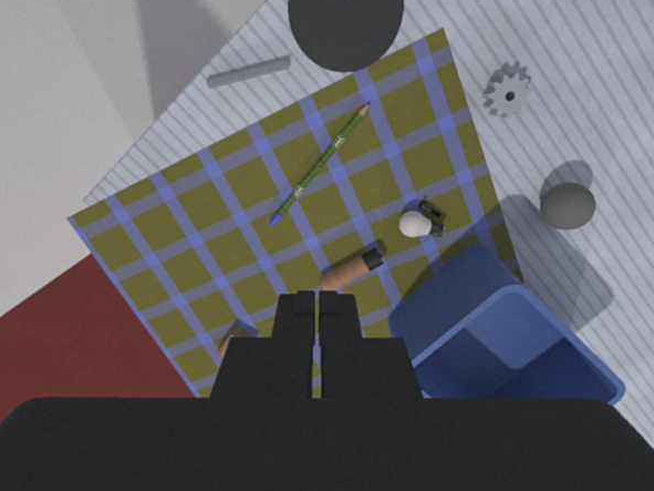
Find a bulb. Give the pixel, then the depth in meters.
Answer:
(419, 225), 0.363 meters

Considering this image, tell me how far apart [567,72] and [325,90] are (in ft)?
0.68

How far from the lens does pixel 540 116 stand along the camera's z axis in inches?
13.85

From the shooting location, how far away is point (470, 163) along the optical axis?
36.6cm

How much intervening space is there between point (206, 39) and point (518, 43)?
1.03 m

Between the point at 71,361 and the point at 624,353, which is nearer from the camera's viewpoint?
the point at 624,353

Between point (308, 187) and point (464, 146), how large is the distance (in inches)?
5.81

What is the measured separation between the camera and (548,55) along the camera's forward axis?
334 mm

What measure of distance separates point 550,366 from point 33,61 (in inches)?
58.05

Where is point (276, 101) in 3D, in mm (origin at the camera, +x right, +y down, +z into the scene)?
(-45, -127, 345)

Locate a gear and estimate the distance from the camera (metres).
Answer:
(512,98), 0.333 metres

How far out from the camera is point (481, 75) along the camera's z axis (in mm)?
339

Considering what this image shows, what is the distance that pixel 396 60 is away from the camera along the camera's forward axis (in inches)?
13.13

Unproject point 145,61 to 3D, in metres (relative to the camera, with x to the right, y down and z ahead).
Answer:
(-0.533, -0.541, 1.139)

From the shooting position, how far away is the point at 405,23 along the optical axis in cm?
32.4

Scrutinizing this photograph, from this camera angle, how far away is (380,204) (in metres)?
0.38

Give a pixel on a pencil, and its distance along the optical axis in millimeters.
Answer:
(319, 165), 359 millimeters

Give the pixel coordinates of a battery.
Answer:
(351,270)

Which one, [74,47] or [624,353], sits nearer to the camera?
[624,353]

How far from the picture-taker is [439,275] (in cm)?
39.8

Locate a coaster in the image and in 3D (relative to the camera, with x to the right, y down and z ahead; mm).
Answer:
[345, 18], at (15, -184, 318)

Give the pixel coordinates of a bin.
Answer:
[495,339]
